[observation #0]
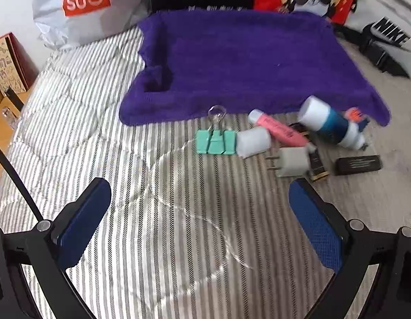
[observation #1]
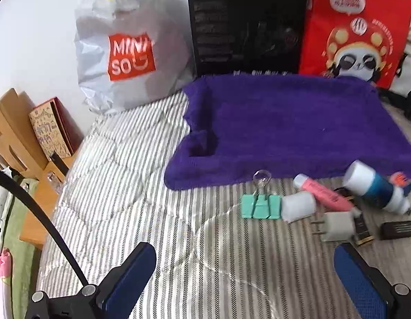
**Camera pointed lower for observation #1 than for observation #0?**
No

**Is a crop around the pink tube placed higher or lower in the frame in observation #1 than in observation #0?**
Lower

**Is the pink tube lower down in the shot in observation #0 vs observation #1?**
No

